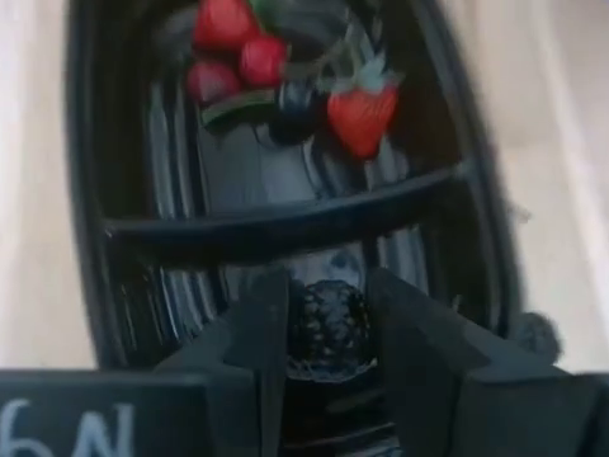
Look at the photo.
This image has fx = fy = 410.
Tell me the distance from the viewpoint to the strawberry at x=362, y=113. Measure in centimetres. Answer in JSON.

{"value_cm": 18.6}

Measure the point at x=161, y=116 to the dark blackberry at x=325, y=326, straight line. Measure in centimetres. Answer in JSON.

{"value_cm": 14.4}

What's the as-the-crow-flies distance from the strawberry at x=362, y=113 to the point at x=354, y=98 (centimetres)? Answer in JSON.

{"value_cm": 0.8}

Could you work out the distance between the point at x=333, y=107 and the point at x=56, y=128 (centimetres)? Answer in JSON.

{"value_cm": 13.6}

How far into the scene is the dark blackberry at x=325, y=326, counting from the camera (centimetres)? Answer in JSON.

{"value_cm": 9.8}

How far away from the viewer does the point at x=161, y=116 sit (centimetres)? Answer in JSON.

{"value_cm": 19.5}

